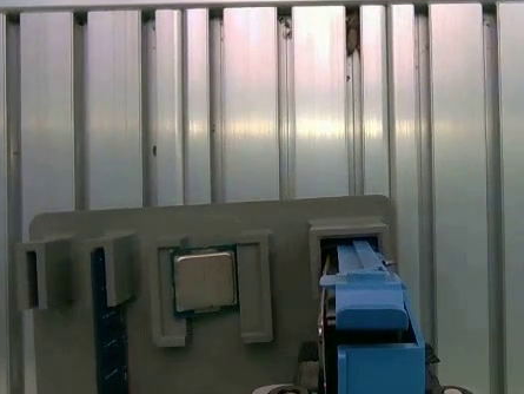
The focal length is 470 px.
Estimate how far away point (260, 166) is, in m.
0.271
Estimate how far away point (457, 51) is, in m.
0.273
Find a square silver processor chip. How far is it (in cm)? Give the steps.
Location: (206, 271)
Edge pixels: (203, 250), (206, 311)
Size in pixels = sqrt((206 - 203)^2 + (311 - 250)^2) = 61 px
Physical size: about 3.3 cm
Depth = focal length * physical size / size in pixels = 470 * 3.3 / 61 = 25.4 cm
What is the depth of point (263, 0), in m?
0.272
